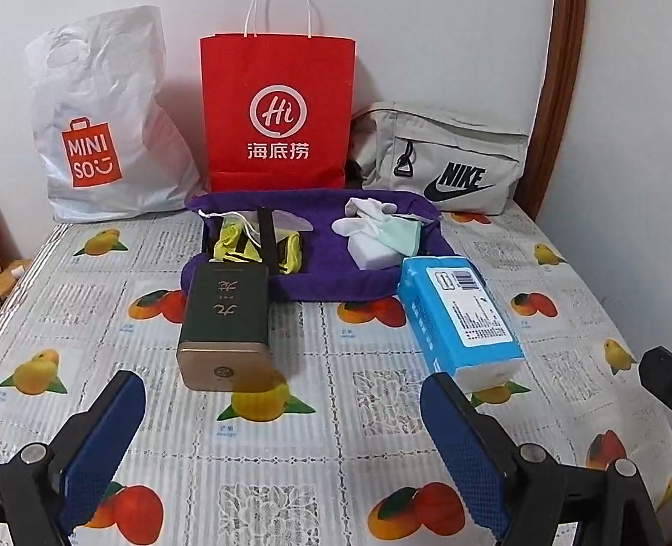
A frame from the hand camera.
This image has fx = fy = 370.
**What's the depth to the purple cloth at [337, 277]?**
The camera is 42.2 centimetres from the purple cloth at [337, 277].

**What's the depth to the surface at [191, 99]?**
The camera is 57.9 centimetres from the surface at [191, 99].

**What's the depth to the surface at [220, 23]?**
The camera is 50.9 centimetres from the surface at [220, 23].

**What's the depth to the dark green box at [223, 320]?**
The camera is 31.5 centimetres from the dark green box at [223, 320].

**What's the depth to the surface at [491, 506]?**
The camera is 6.9 centimetres from the surface at [491, 506].

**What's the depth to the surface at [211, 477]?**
The camera is 25.9 centimetres from the surface at [211, 477].

